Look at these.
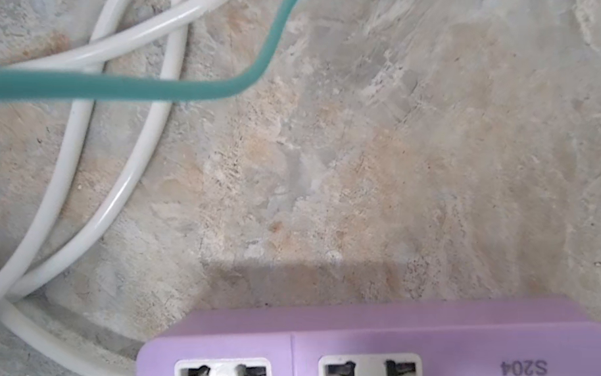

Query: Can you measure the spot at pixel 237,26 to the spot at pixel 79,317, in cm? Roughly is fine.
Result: About 13 cm.
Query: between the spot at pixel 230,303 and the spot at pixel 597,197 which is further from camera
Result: The spot at pixel 230,303.
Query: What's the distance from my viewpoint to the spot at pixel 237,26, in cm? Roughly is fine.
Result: About 18 cm.
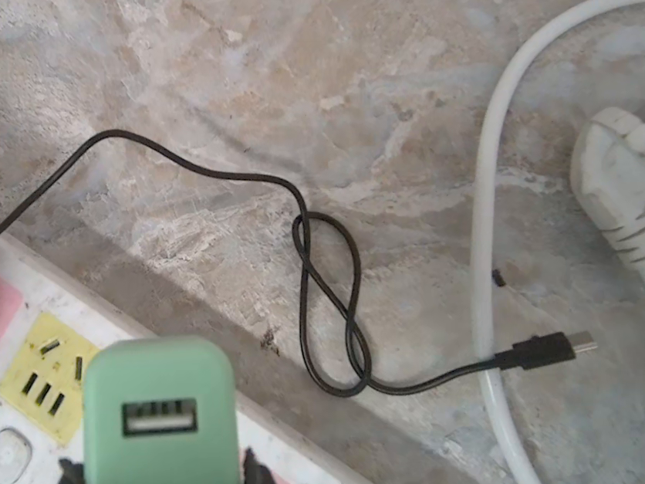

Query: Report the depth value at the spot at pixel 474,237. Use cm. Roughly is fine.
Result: About 23 cm.
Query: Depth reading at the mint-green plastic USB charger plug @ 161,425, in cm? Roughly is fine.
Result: About 8 cm.
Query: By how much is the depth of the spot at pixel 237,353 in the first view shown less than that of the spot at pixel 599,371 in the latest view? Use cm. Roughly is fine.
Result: 9 cm.
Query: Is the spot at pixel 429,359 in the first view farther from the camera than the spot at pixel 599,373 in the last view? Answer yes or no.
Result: No.
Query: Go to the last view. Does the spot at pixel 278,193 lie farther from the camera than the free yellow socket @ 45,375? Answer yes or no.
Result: Yes.
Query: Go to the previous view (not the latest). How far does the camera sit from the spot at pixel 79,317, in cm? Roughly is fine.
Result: About 20 cm.
